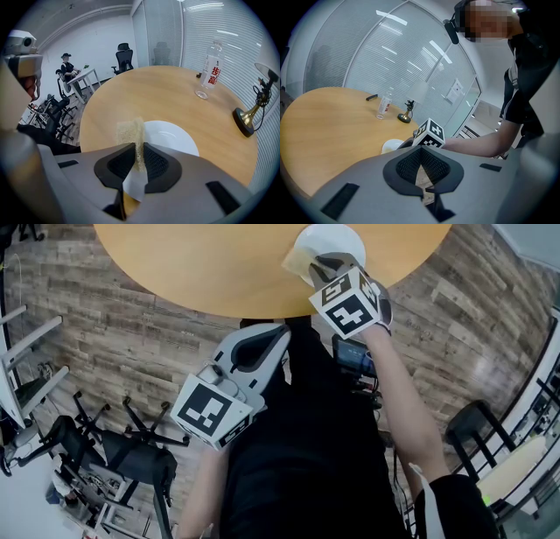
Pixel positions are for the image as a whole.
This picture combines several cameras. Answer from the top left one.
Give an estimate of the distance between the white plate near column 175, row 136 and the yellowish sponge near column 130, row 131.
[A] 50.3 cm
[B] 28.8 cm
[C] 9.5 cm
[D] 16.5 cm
[C]

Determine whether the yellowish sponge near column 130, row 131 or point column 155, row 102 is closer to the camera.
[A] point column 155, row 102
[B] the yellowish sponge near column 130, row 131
[B]

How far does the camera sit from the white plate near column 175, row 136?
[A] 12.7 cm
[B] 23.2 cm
[A]

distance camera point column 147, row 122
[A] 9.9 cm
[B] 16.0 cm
[B]

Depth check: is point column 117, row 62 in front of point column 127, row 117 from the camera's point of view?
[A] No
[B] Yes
[A]

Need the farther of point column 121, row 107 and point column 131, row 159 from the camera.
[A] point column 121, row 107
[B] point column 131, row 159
[A]

